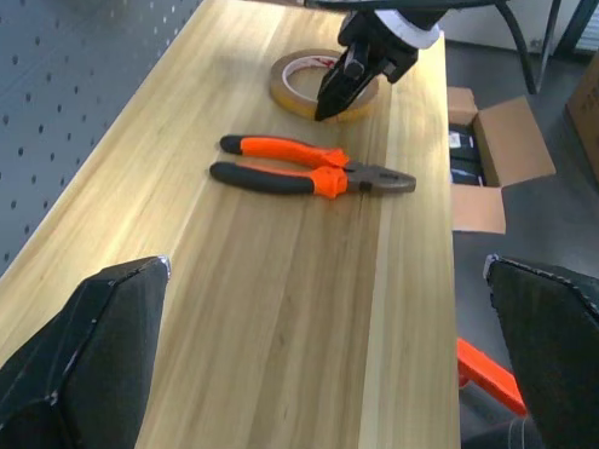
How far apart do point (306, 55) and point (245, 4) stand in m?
0.148

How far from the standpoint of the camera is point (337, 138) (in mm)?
421

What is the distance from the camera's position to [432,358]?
28.3 centimetres

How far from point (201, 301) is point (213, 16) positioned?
0.391 meters

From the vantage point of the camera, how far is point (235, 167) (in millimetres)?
367

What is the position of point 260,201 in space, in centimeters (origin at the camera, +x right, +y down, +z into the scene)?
(-2.9, -1.7, 36.2)

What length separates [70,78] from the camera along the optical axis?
33.5 cm

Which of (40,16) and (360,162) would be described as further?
(360,162)

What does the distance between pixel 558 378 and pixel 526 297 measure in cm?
1.6

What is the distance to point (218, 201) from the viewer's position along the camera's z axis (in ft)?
1.174

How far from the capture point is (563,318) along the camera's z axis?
7.8 centimetres

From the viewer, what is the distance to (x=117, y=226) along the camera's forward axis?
0.332 m

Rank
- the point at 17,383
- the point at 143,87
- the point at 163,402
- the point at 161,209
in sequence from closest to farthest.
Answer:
the point at 17,383
the point at 163,402
the point at 161,209
the point at 143,87

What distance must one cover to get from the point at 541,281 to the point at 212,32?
518 mm

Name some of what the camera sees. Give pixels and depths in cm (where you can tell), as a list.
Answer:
- tape [315, 79]
- table [268, 339]: 28.5 cm
- pliers [329, 180]: 36.3 cm
- pegboard [12, 97]: 27.9 cm

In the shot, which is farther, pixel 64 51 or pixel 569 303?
pixel 64 51

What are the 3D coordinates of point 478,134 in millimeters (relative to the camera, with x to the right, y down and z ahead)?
(505, -253, 1355)

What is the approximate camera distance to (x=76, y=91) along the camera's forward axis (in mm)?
347
